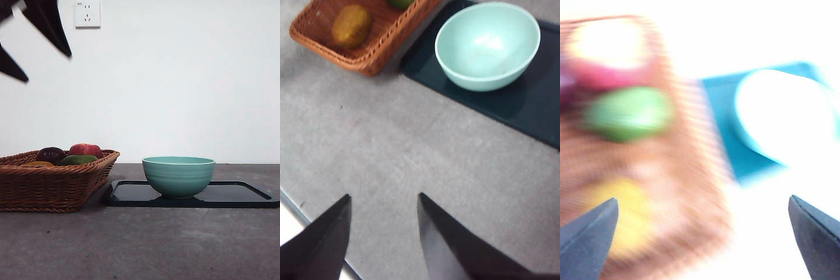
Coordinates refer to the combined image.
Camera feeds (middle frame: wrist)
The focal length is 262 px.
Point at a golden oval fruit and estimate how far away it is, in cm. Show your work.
Location: (350, 25)
Edges: (336, 17), (367, 36)
Apparent size = sqrt((367 - 336)^2 + (36 - 17)^2) = 36 px
Real size: about 5.5 cm
Depth = focal length * real size / apparent size = 262 * 5.5 / 36 = 40.0 cm
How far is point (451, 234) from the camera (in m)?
0.084
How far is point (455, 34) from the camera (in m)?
0.364
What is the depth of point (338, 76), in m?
0.451
